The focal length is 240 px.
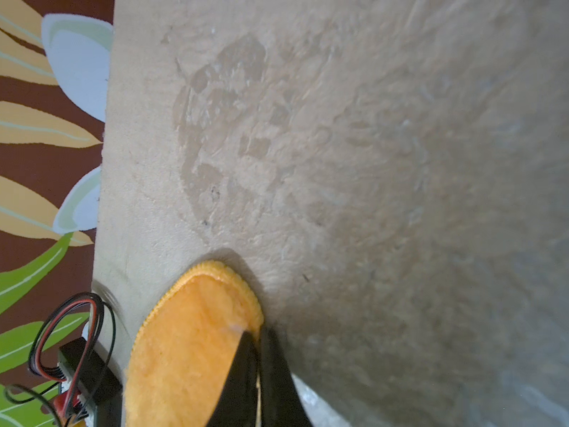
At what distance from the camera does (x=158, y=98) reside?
0.116 meters

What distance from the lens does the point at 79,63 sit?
16.3 cm

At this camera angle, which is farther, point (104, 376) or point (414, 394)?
point (104, 376)

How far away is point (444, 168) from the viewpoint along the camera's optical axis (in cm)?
6.7

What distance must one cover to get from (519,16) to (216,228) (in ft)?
0.352

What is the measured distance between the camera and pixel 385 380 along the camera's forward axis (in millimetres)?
79

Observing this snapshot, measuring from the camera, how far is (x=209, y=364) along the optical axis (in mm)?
101

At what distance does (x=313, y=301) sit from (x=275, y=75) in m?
0.077

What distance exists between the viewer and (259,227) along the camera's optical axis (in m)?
0.095

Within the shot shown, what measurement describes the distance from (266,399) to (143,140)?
127 millimetres

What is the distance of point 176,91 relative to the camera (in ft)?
0.359

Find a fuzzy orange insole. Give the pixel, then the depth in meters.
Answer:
(188, 344), 0.108 meters

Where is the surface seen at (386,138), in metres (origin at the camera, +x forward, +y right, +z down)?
(0.072, 0.029, -0.020)

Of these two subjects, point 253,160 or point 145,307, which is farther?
point 145,307

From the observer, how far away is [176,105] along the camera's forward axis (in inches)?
4.34

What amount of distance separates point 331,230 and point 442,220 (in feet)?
0.098

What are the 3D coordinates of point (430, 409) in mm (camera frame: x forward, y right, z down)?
(75, 42, 53)
